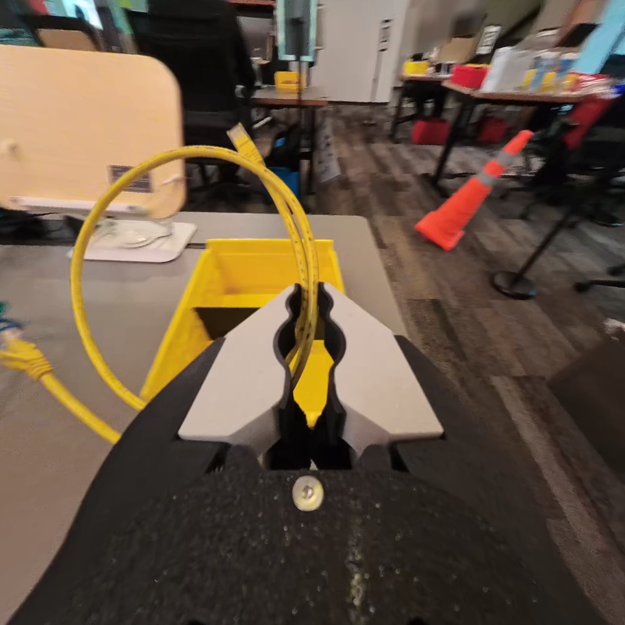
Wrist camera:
The depth of the orange cone located at (470, 199) exceeds that of the white stand located at (84, 135) by 1.23m.
The depth of the surface at (590, 247) exceeds that of the yellow bin located at (236, 270) by 1.49m.
The depth of the surface at (504, 10) exceeds that of the surface at (126, 298) by 4.48m.
The depth of the surface at (279, 115) exceeds that of the surface at (452, 330) by 2.41m.
